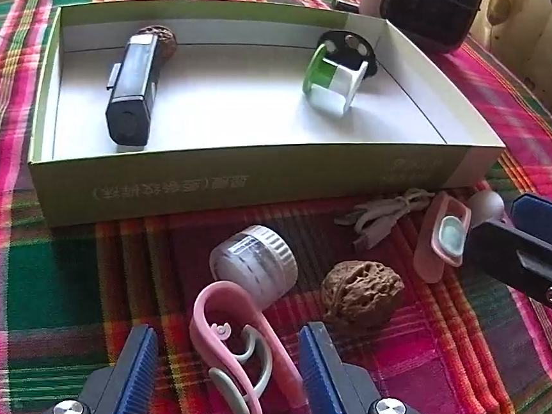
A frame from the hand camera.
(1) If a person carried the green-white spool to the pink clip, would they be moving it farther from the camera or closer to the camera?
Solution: Closer.
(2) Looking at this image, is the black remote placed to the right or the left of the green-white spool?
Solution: Left.
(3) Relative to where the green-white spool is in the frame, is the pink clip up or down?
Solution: Down.
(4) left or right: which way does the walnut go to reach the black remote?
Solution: Left.
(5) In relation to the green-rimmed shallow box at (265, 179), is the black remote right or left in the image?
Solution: Left.
